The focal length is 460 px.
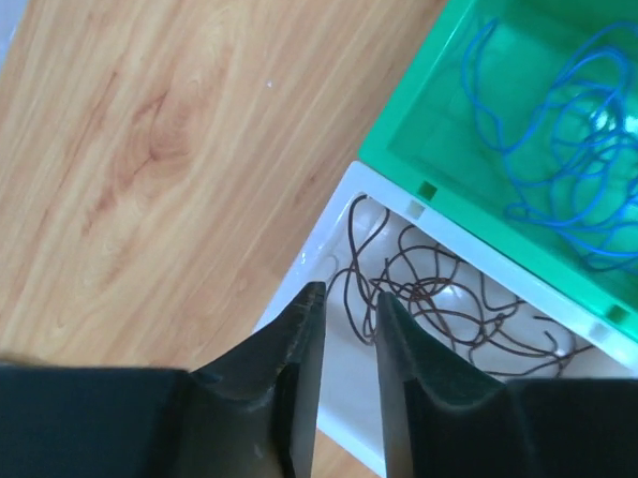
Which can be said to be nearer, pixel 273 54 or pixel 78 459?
pixel 78 459

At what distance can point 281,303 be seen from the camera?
0.744ft

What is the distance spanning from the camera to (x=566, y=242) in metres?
0.24

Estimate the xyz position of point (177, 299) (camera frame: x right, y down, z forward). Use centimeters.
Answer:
(-10.2, 4.4, 34.4)

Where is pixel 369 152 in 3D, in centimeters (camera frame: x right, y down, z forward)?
(2.2, -3.7, 19.9)

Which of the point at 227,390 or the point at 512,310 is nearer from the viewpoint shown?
the point at 227,390

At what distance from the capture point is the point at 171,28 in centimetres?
31.8

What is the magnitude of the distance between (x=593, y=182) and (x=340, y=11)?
0.574 feet

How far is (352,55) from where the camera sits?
0.28 m

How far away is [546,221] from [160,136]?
0.26 m

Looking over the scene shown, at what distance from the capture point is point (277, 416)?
0.244ft

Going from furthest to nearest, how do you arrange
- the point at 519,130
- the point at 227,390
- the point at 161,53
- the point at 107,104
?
the point at 107,104
the point at 161,53
the point at 519,130
the point at 227,390

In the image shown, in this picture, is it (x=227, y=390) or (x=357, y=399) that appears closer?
(x=227, y=390)

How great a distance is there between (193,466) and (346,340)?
0.835 ft

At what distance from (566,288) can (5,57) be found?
1.385 ft

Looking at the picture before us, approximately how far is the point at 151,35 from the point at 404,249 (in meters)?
0.23

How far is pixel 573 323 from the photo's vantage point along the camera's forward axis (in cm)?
17.9

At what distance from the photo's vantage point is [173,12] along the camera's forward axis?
315 millimetres

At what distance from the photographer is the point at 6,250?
1.305ft

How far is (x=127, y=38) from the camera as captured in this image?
331 mm

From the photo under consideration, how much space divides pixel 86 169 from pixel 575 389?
0.38 m

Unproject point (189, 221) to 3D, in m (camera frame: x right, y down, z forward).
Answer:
(-0.091, -0.012, 0.332)

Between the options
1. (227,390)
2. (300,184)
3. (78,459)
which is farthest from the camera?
(300,184)
